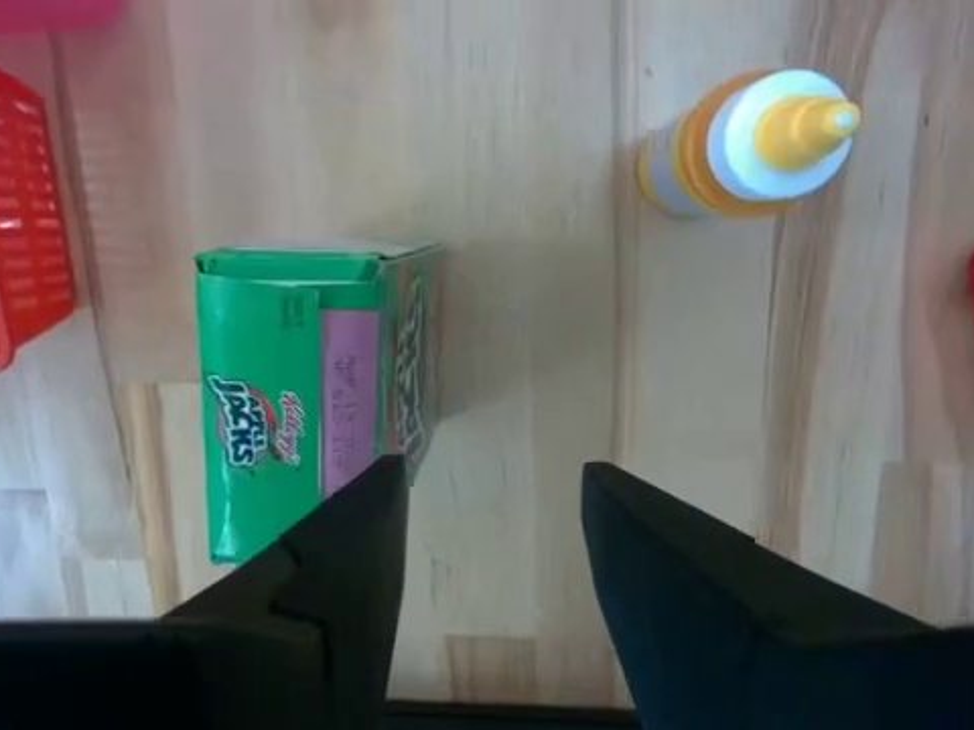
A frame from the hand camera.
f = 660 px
**To retreat from the yellow squeeze bottle at pixel (751,151), should a gripper at the image's centre head left or right in the picture?**
Left

**If horizontal pixel positions are counted from the image's left edge, is the yellow squeeze bottle at pixel (751,151)'s value smaller or larger than the gripper's?**
Larger

